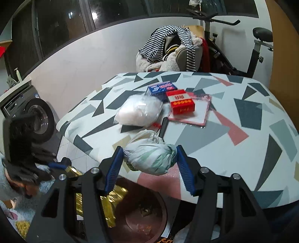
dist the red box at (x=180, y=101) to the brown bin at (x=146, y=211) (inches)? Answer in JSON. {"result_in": 20}
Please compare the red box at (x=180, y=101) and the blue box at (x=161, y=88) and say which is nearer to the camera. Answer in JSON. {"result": "red box"}
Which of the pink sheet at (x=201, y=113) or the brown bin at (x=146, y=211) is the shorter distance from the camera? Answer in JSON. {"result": "pink sheet"}
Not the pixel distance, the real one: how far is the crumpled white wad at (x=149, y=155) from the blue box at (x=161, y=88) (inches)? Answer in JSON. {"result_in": 12}
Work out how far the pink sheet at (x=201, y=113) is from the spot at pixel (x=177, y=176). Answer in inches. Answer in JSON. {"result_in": 7}
